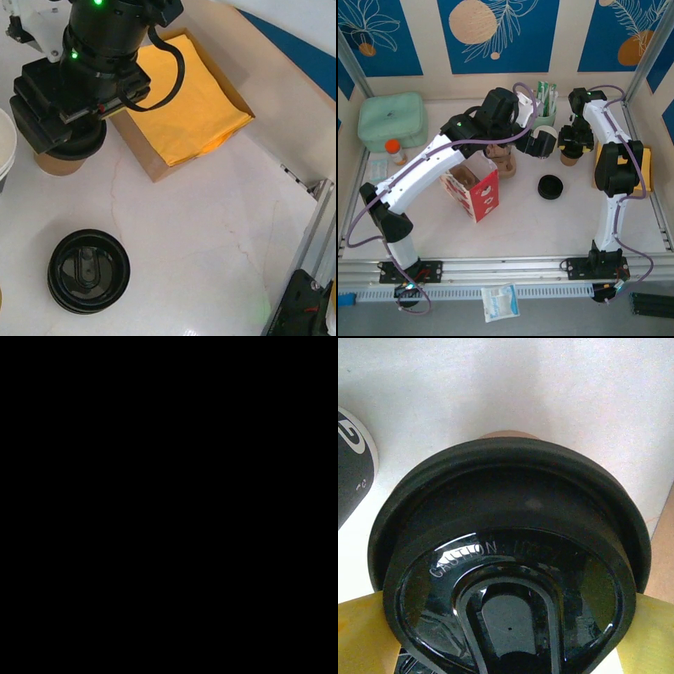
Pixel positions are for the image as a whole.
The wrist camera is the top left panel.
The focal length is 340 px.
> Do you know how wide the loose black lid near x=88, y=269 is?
Around 3.5 in
